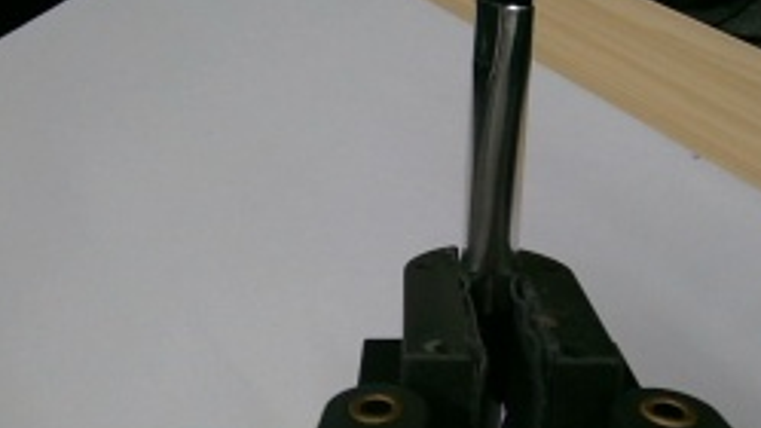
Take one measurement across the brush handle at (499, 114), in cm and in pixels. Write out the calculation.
Real span ≈ 4.0 cm
Edge pixels: (491, 310), (504, 8)
Apparent span = sqrt((504 - 491)^2 + (310 - 8)^2) = 302 px
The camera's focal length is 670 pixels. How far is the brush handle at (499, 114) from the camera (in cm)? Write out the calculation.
Depth = focal length * real span / apparent span = 670 * 4.0 / 302 = 8.9 cm
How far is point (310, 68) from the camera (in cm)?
37.5
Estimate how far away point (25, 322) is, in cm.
31.1
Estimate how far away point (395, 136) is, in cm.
33.4
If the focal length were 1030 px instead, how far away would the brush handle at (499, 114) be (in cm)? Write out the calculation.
Depth = focal length * real span / apparent span = 1030 * 4.0 / 302 = 13.6 cm
